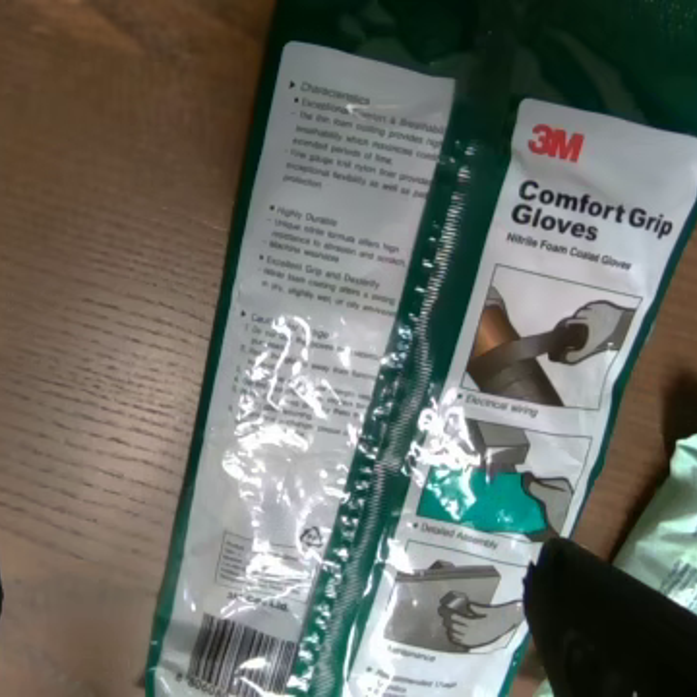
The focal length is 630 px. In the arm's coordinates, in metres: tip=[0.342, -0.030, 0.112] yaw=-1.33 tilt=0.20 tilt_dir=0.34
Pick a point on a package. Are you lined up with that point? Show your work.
Package: at (492, 138)
Spot straight below the gripper: (262, 369)
Offset right in the image ≈ 0.065 m
Offset up in the image ≈ 0.071 m
Image right, in the arm's axes = (cos(yaw), sin(yaw)) = (cos(-1.33), sin(-1.33)) = (0.238, -0.971)
Image up, in the arm's axes = (-sin(yaw), cos(yaw)) = (0.971, 0.238)
Move = offset right × image right + offset up × image up = 0.065 × (0.238, -0.971) + 0.071 × (0.971, 0.238) = (0.084, -0.046) m
Goal = tip + move = (0.342, -0.030) + (0.084, -0.046) = (0.426, -0.076) m
Length of the move = √(0.084² + (-0.046)²) = 0.096 m
Lined up (within 0.02 m)? 0.096 ≥ 0.02, so no
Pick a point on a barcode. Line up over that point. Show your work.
Barcode: at (242, 659)
Spot straight below the gripper: (262, 369)
Offset right in the image ≈ -0.005 m
Offset up in the image ≈ -0.110 m
Image right, in the arm's axes = (cos(yaw), sin(yaw)) = (cos(-1.33), sin(-1.33)) = (0.238, -0.971)
Image up, in the arm's axes = (-sin(yaw), cos(yaw)) = (0.971, 0.238)
Move = offset right × image right + offset up × image up = -0.005 × (0.238, -0.971) + (-0.110) × (0.971, 0.238) = (-0.108, -0.021) m
Goal = tip + move = (0.342, -0.030) + (-0.108, -0.021) = (0.234, -0.051) m
Length of the move = √((-0.108)² + (-0.021)²) = 0.110 m
Already lined up (within 0.02 m)? 0.110 ≥ 0.02, so no
